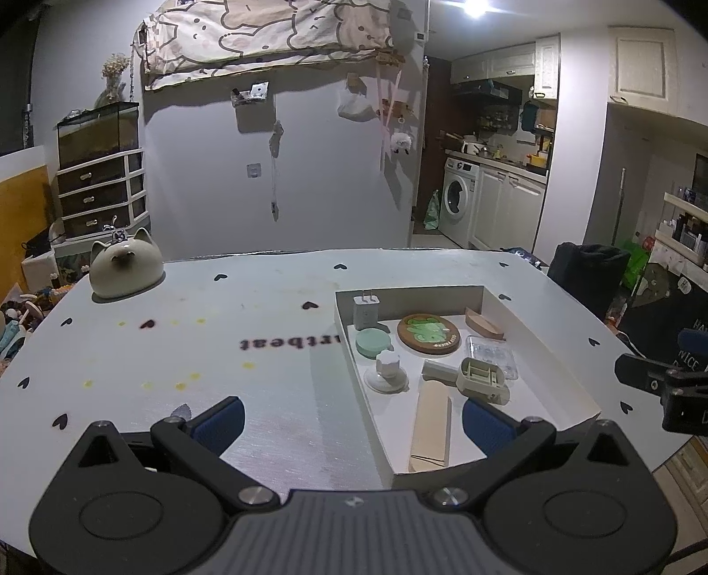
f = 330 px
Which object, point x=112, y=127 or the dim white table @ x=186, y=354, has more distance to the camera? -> Point x=112, y=127
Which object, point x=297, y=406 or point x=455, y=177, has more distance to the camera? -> Point x=455, y=177
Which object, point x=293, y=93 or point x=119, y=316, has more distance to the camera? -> Point x=293, y=93
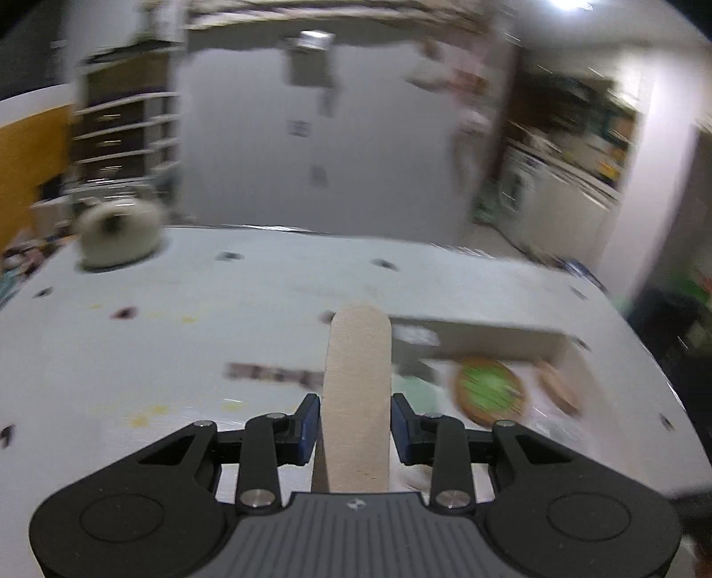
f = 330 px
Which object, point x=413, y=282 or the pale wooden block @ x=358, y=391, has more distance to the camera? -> Point x=413, y=282
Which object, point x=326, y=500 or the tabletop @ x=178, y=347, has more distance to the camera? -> The tabletop @ x=178, y=347
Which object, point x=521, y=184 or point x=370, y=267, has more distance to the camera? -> Point x=521, y=184
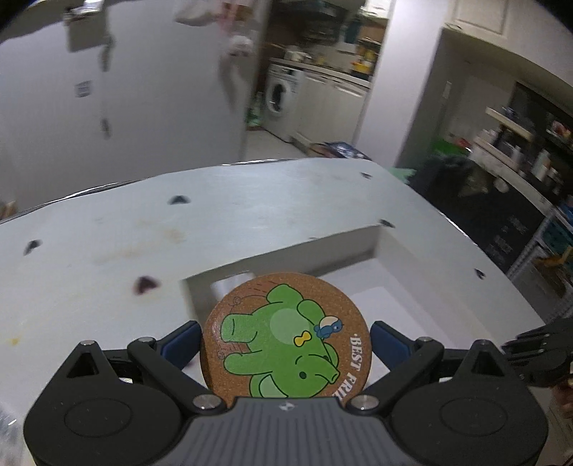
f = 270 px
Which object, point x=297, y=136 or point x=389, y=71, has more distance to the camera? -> Point x=297, y=136
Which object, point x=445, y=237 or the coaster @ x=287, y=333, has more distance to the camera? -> Point x=445, y=237
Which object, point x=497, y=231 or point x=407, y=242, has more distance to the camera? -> Point x=497, y=231
